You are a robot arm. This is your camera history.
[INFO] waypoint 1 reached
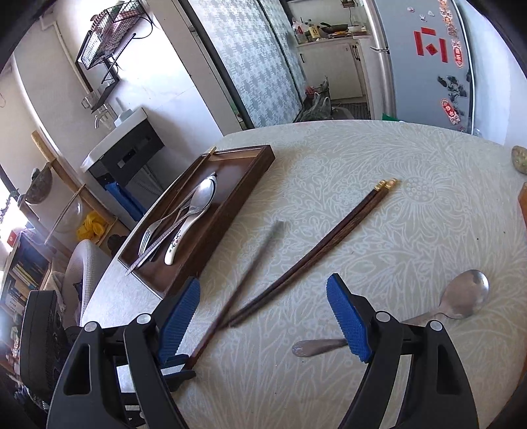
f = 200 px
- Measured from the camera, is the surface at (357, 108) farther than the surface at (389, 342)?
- yep
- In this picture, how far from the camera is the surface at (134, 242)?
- 307 mm from the camera.
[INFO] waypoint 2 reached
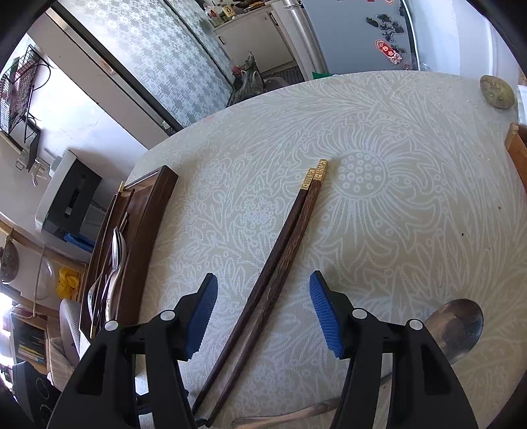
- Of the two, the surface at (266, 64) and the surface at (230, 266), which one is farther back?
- Probably the surface at (266, 64).
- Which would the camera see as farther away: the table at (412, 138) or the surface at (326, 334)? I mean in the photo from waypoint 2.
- The table at (412, 138) is the farther one.
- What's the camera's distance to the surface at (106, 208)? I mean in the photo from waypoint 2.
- That's 1033 mm.
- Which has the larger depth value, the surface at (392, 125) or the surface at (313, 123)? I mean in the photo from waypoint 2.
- The surface at (313, 123) is the more distant one.
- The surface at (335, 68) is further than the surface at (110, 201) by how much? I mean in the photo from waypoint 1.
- It's 444 mm deeper.
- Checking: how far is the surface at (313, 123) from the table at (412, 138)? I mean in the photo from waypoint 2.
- Around 105 mm.
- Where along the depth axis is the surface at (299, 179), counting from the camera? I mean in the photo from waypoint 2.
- Approximately 171 mm.
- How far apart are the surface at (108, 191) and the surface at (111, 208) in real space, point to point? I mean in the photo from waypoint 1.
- approx 115 mm
